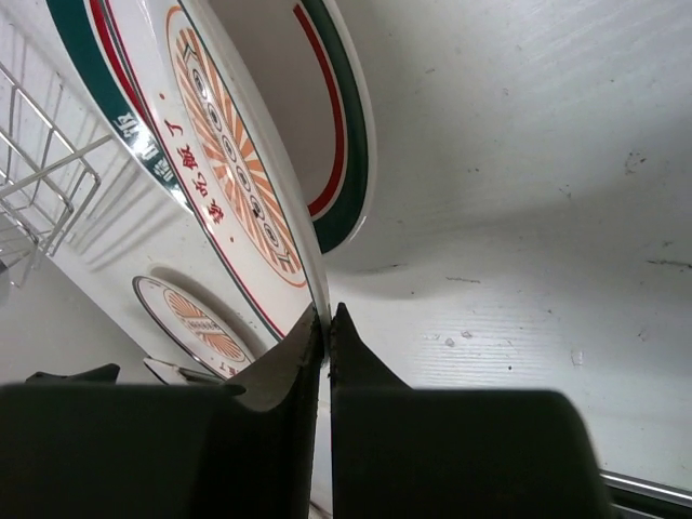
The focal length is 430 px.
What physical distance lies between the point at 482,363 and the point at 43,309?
0.861 meters

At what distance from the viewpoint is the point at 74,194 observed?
413mm

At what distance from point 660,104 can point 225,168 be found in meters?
0.161

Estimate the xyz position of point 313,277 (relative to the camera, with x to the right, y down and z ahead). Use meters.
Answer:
(-0.009, 0.003, 0.121)

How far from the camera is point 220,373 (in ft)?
1.890

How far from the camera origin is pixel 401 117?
15.2cm

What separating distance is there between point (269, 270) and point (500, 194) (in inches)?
4.44

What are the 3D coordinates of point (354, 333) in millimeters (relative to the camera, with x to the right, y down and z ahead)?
(2, 18, 114)

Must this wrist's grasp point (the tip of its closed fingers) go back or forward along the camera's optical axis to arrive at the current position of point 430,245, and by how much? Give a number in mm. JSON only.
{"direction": "forward", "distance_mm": 39}

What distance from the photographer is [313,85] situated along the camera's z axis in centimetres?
15.7

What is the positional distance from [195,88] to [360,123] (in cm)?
7.6

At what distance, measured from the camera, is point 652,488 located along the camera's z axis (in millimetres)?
219

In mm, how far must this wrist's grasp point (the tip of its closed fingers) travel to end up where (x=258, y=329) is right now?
247

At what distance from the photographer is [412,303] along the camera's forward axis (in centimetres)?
22.6

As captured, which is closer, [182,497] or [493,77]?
[182,497]

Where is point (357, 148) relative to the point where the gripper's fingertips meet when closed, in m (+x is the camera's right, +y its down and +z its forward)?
(0.010, -0.061, 0.009)

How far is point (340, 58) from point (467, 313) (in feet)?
0.421

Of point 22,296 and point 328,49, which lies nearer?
point 328,49

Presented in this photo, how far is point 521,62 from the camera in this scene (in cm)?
11.9

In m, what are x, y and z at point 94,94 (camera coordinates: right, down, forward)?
(-0.135, -0.092, 0.225)

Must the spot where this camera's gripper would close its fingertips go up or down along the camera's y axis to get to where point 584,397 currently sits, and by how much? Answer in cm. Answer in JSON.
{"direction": "down", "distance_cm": 4.6}

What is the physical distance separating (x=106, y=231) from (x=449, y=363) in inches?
14.91

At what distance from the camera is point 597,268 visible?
150 millimetres

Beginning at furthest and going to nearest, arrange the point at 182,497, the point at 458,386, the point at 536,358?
the point at 458,386
the point at 536,358
the point at 182,497

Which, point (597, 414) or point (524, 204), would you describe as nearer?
point (524, 204)

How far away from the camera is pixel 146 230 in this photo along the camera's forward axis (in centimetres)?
37.2

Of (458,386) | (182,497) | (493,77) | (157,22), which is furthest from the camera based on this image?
(458,386)
